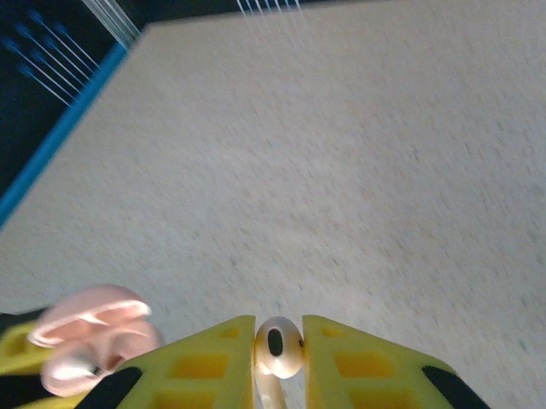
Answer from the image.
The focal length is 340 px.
(1) With the camera turning rightward, would whatever is at the centre of the current view leave the shot later or earlier than the case lid? Answer in JSON.
Solution: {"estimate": "later"}
(2) Should the photographer's focus distance for the case lid be set farther or nearer compared with that for the pale earbud seen at (279,341)? Answer in JSON.
Solution: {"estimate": "farther"}
(3) Drawing a vertical line through the case lid, how many of the pale earbud seen at (279,341) and the case lid lie strictly to its left in the picture: none or one? Answer in JSON.
Solution: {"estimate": "none"}
(4) If someone denied that the case lid is nearer the camera than the pale earbud seen at (279,341), would they be wrong or right? Answer in JSON.
Solution: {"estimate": "right"}
